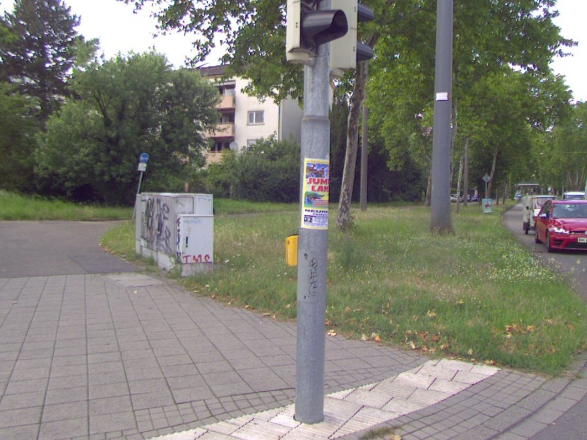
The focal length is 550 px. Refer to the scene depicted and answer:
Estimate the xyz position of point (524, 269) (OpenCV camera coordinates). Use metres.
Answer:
(3.90, 0.79, 9.41)

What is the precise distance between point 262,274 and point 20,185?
2809 cm

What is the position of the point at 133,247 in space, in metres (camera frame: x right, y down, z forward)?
(-3.75, 0.61, 12.85)

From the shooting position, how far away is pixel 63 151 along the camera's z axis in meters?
29.0

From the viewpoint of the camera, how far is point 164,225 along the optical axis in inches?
411

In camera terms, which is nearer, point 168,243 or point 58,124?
point 168,243

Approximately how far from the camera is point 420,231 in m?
9.51

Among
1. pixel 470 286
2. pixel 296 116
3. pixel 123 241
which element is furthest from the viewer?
pixel 296 116

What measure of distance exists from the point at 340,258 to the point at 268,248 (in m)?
3.21

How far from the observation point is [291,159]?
45481 millimetres

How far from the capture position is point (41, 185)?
3175cm

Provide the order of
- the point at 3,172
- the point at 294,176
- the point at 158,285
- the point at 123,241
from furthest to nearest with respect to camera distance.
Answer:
the point at 294,176
the point at 3,172
the point at 123,241
the point at 158,285

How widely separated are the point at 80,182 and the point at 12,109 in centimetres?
589

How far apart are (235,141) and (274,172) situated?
13.2 m

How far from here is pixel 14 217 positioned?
22398mm

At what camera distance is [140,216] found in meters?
12.0

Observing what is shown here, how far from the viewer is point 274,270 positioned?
924 cm

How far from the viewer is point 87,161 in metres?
27.6

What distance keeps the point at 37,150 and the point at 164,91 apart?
9007 mm

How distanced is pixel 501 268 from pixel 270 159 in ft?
126

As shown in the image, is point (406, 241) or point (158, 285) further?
point (406, 241)

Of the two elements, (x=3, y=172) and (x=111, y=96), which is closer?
(x=111, y=96)

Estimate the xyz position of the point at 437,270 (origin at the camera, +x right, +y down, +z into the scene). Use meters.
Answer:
(2.23, 0.76, 8.65)
